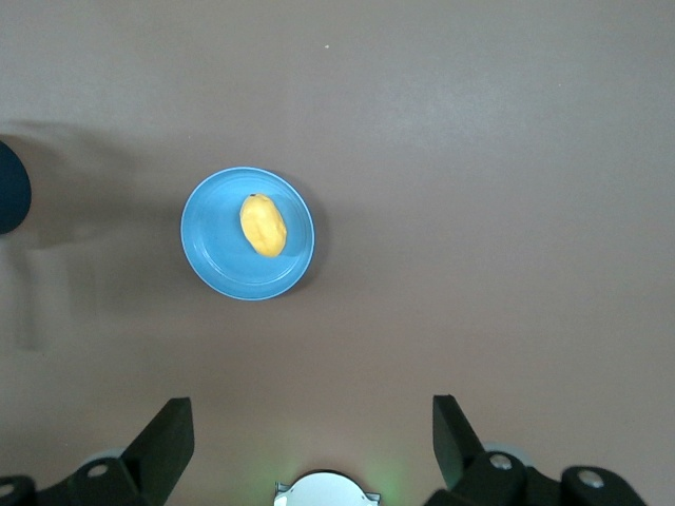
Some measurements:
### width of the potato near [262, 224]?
2.1 inches.

